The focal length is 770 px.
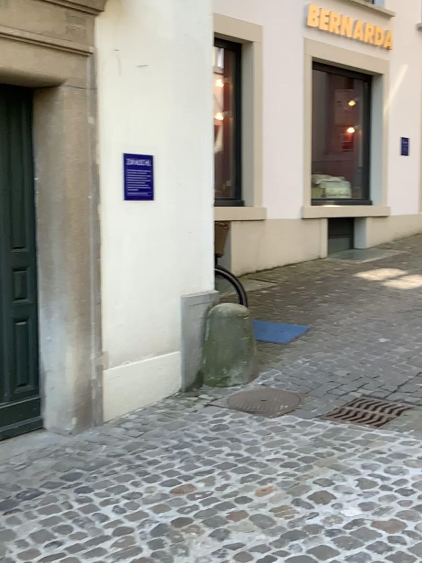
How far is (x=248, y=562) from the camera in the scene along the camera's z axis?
9.19 ft

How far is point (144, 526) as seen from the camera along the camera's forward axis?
315cm

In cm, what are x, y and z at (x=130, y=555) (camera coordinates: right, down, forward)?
(-30, 102, 291)

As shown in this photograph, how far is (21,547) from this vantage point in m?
3.03

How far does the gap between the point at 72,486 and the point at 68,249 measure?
53.2 inches

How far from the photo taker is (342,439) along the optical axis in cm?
407

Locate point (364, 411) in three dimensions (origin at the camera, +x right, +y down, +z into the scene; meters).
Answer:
(0.90, 0.76, 4.50)

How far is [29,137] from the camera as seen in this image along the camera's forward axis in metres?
4.35

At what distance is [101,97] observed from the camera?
4.45 m

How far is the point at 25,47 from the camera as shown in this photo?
3.96 m

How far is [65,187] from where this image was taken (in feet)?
14.1

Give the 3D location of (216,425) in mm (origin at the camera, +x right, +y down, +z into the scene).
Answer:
(33, 833, 4475)

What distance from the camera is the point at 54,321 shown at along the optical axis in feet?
14.4
